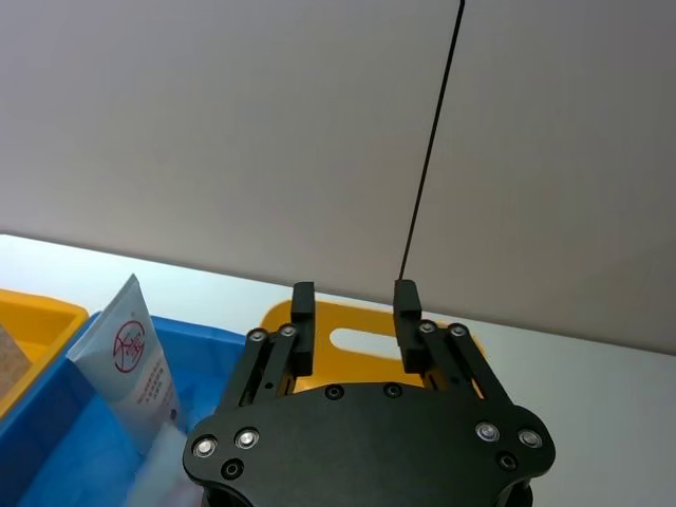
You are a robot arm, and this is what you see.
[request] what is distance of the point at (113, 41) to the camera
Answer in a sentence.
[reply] The point at (113, 41) lies at roughly 38.8 centimetres from the camera.
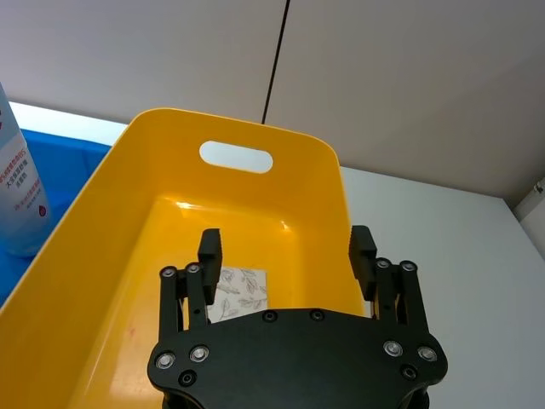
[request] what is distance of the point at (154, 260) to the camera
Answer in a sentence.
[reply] The point at (154, 260) lies at roughly 31.3 centimetres from the camera.
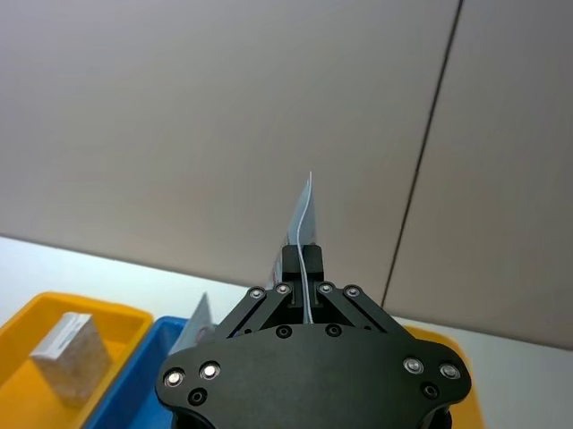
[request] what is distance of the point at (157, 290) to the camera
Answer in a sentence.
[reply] The point at (157, 290) lies at roughly 59.6 centimetres from the camera.
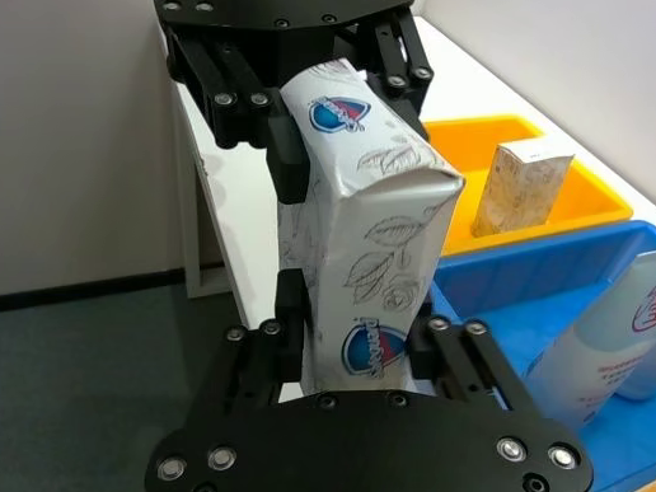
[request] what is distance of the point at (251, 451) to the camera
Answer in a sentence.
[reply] The point at (251, 451) lies at roughly 11.1 centimetres from the camera.
